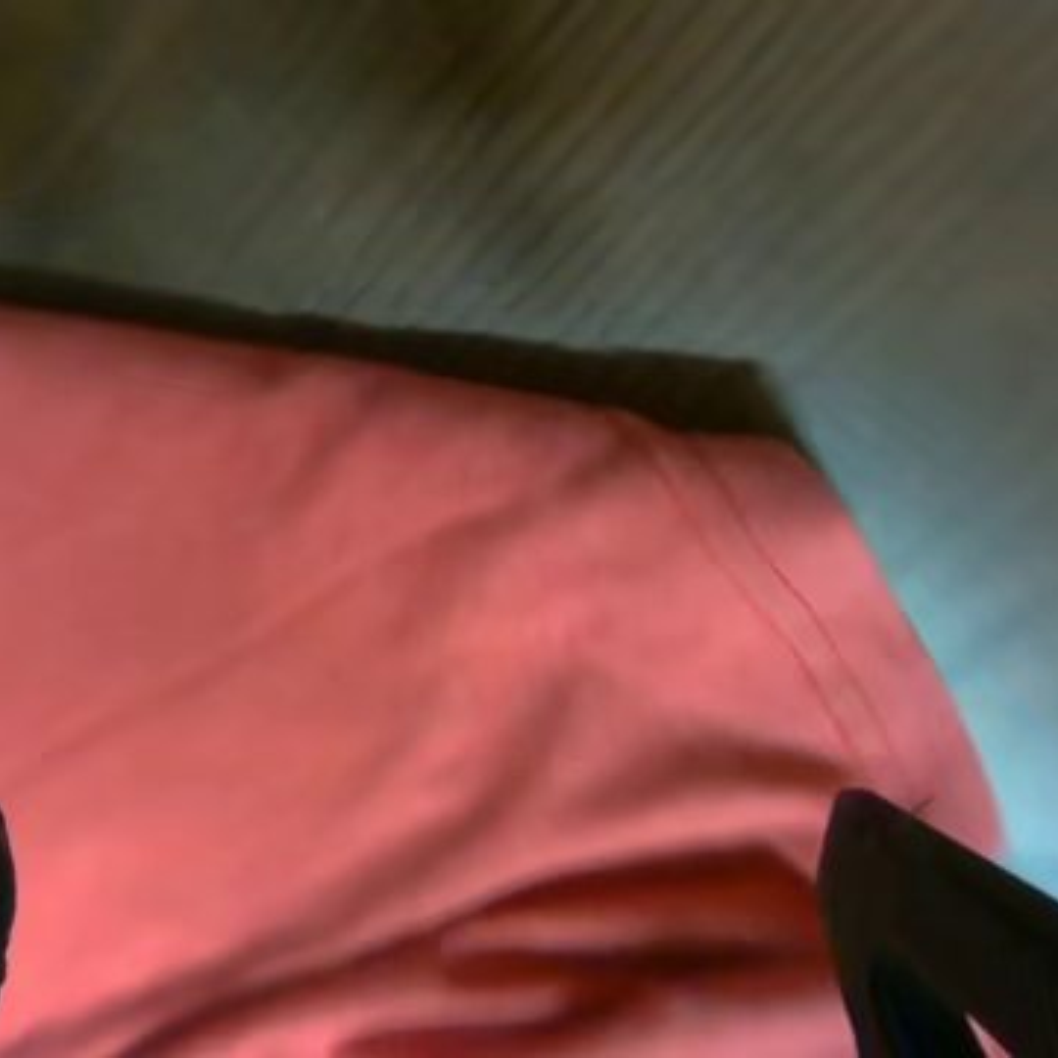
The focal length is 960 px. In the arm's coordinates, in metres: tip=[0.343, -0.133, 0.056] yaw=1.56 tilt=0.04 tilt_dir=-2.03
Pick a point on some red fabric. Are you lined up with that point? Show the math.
Red fabric: pixel (412, 665)
Where the gripper would land: (426, 578)
Gap right in the picture ≈ -0.002 m
Gap up in the picture ≈ -0.017 m
Picture right, in the arm's axes = (cos(yaw), sin(yaw)) = (cos(1.56), sin(1.56)) = (0.011, 1.000)
Picture up, in the arm's axes = (-sin(yaw), cos(yaw)) = (-1.000, 0.011)
Move = gap right × picture right + gap up × picture up = -0.002 × (0.011, 1.000) + (-0.017) × (-1.000, 0.011) = (0.017, -0.002) m
Goal = tip + move = (0.343, -0.133) + (0.017, -0.002) = (0.360, -0.135) m
Length of the move = √(0.017² + (-0.002)²) = 0.017 m
Lined up (within 0.02 m)? 0.017 < 0.02, so yes
